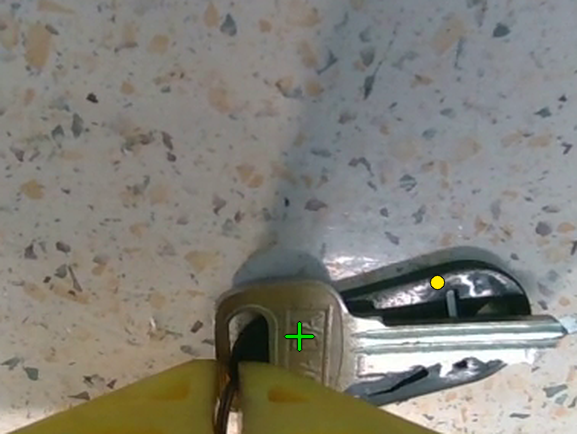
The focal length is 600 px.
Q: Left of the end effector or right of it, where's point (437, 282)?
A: right
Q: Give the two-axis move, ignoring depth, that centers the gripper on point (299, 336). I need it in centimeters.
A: 1.1 right, 0.8 up
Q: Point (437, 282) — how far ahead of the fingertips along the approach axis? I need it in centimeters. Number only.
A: 0.7
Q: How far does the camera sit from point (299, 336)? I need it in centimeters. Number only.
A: 9.3
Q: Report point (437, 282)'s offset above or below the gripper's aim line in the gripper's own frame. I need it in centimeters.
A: 1.6 up
